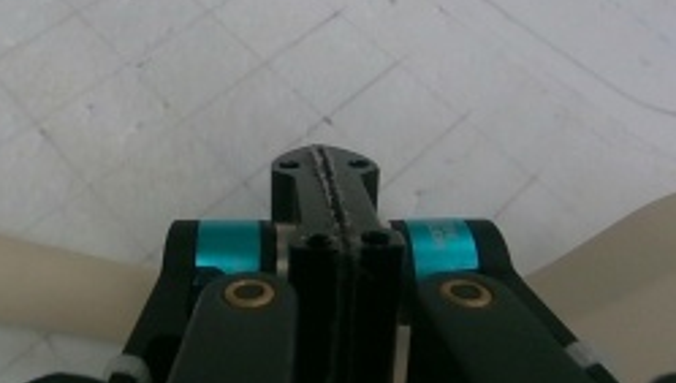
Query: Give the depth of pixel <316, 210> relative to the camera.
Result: around 0.079 metres
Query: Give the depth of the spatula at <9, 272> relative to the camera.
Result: around 0.098 metres
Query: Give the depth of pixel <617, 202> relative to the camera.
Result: around 0.133 metres
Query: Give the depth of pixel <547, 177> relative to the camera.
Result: around 0.133 metres
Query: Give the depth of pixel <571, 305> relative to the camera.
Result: around 0.107 metres
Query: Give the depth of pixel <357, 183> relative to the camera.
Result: around 0.085 metres
